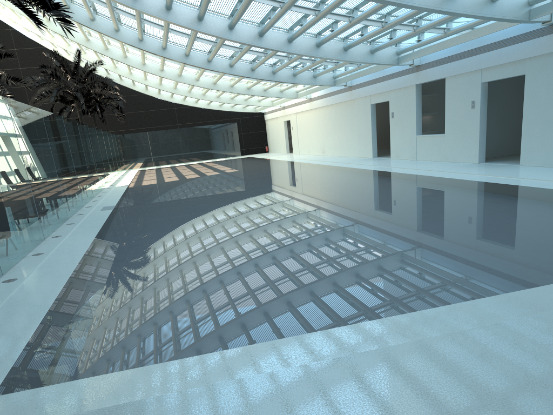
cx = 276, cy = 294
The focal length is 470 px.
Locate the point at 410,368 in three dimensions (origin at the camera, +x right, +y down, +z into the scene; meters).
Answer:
(0.87, 0.47, 3.05)

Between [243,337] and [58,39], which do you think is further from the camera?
[58,39]

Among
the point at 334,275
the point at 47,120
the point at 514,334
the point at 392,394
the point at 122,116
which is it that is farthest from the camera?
the point at 122,116

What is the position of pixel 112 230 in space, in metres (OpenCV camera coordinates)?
(-3.47, -1.37, 9.94)

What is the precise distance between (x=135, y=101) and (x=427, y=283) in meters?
37.5

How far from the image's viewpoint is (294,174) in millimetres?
18120

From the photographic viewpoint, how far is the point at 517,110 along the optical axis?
50.0 feet

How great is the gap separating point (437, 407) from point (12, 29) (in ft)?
136

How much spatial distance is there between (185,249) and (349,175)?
957 cm

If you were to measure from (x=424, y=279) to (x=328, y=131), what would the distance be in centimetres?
2299

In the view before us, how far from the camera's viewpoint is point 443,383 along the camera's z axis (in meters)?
2.83

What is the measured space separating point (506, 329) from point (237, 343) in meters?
2.03

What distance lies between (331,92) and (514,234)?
2084 cm

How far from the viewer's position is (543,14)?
1014 centimetres

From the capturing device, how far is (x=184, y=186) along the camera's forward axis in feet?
59.9

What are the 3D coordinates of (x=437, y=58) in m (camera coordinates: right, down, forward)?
(5.23, -7.68, 15.27)

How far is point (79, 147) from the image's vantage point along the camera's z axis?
1600 cm

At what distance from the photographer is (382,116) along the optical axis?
2866 centimetres

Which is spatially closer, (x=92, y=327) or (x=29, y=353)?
(x=29, y=353)

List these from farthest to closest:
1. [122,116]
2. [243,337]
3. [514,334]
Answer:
[122,116], [243,337], [514,334]

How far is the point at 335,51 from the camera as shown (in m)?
15.5

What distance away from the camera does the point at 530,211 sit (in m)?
7.34

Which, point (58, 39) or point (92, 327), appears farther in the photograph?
point (58, 39)
